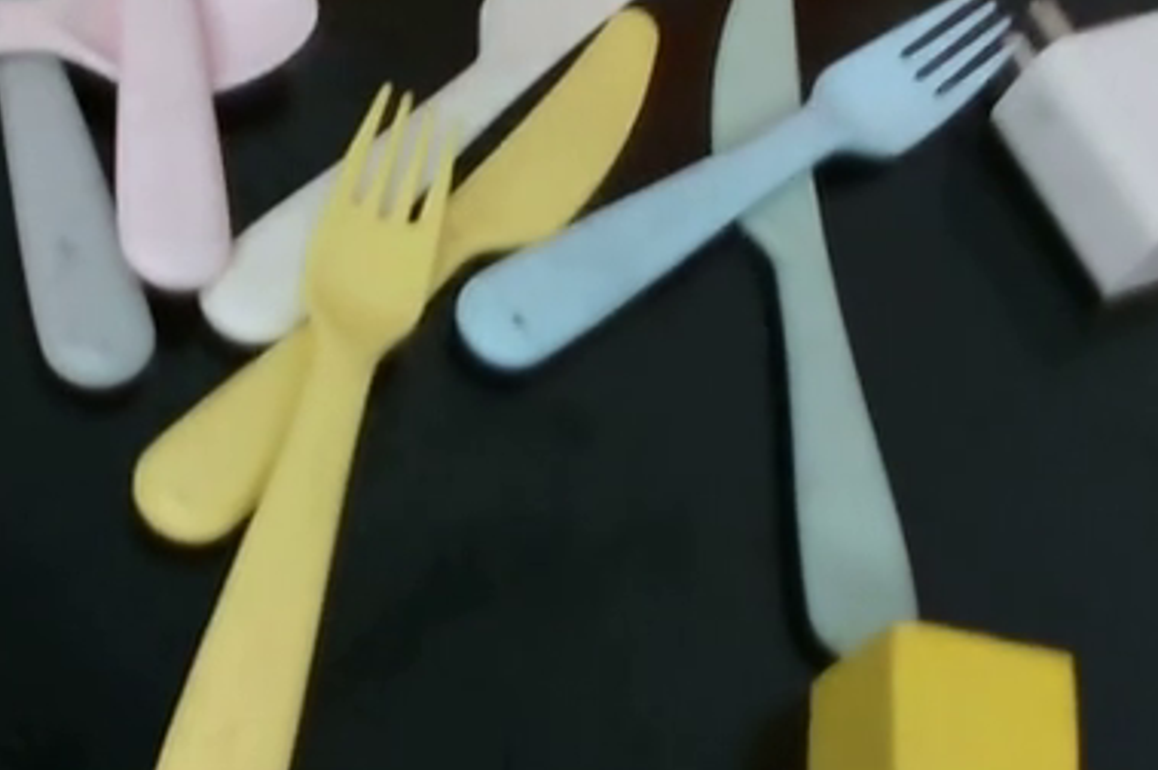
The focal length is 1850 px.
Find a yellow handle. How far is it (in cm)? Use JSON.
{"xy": [236, 725], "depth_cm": 31.9}
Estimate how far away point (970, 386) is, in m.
0.395
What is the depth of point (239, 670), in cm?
32.3
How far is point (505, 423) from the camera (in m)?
0.366
